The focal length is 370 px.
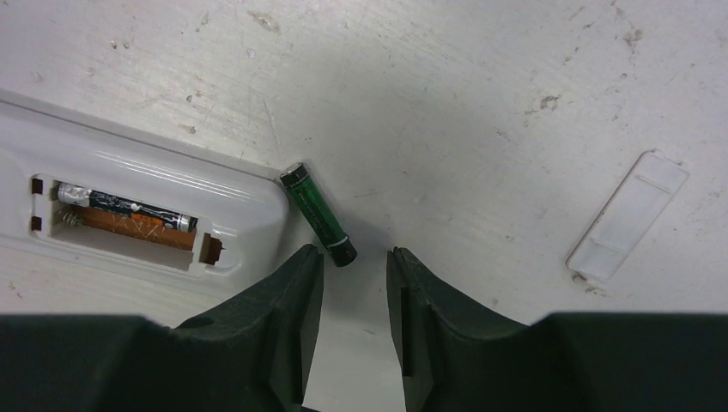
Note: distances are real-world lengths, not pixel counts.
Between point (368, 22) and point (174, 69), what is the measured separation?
0.220ft

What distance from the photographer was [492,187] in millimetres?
146

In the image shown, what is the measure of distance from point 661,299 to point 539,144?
0.340 ft

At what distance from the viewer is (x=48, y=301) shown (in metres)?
0.157

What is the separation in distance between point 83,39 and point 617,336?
0.157 meters

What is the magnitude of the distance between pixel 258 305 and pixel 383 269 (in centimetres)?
8.2

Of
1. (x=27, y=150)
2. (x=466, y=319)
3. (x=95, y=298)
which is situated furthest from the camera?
(x=95, y=298)

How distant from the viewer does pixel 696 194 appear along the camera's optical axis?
0.498 ft

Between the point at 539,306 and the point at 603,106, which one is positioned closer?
the point at 603,106

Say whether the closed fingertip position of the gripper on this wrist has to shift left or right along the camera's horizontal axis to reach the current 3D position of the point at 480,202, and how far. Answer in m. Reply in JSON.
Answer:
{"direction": "right", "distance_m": 0.050}

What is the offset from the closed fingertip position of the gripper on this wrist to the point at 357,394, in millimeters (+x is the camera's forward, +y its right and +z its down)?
(36, 1, 76)

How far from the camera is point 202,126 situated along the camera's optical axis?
132mm

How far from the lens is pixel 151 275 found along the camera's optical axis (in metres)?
0.132

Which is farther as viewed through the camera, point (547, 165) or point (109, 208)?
point (547, 165)

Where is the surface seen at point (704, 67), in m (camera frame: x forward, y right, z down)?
(0.133, 0.123, -0.050)

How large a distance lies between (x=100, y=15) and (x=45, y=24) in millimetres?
17

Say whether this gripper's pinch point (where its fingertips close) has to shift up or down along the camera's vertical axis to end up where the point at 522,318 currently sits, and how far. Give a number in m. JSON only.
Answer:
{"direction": "down", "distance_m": 0.034}

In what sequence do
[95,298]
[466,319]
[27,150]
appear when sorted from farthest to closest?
1. [95,298]
2. [27,150]
3. [466,319]

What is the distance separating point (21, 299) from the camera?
15.6 cm

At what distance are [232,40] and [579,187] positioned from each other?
140 mm

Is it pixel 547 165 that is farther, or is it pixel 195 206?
pixel 547 165

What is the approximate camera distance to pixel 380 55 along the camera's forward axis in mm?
126

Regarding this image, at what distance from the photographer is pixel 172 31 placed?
0.395 ft

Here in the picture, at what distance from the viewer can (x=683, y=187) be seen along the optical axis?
150 mm

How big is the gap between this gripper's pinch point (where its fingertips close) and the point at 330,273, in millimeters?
17

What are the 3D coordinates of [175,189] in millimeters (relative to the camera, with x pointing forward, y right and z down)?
(121, -61, -5)

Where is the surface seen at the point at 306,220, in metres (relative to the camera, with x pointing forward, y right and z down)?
(0.148, -0.022, 0.006)
